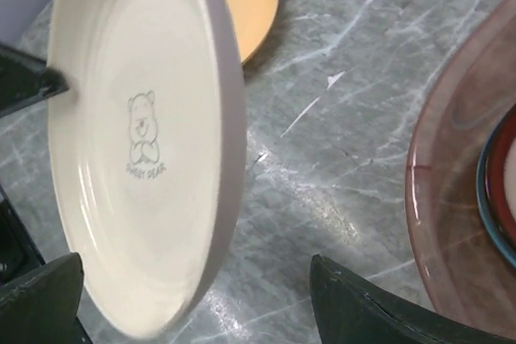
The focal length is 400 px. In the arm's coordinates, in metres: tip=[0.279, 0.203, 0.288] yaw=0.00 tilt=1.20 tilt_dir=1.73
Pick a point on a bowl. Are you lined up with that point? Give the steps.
Bowl: pixel (472, 284)
Where the gripper would land if it went straight down: (193, 265)
Gap right in the picture ≈ 0.133 m
Gap up in the picture ≈ 0.017 m (measured in the arm's xy plane; from this camera angle, the point appears below the landing spot)
Picture right, in the arm's axes = (cos(yaw), sin(yaw)) = (cos(0.00), sin(0.00)) = (1.000, 0.000)
Picture up, in the arm's axes = (-sin(yaw), cos(yaw)) = (0.000, 1.000)
Move = gap right · picture right + gap up · picture up = 0.133 · (1.000, 0.000) + 0.017 · (0.000, 1.000) = (0.133, 0.017) m
Goal = tip + move = (0.279, 0.203) + (0.133, 0.017) = (0.412, 0.220) m
Distance to move = √(0.133² + 0.017²) = 0.134 m
Lined up (within 0.02 m)? 0.134 ≥ 0.02, so no
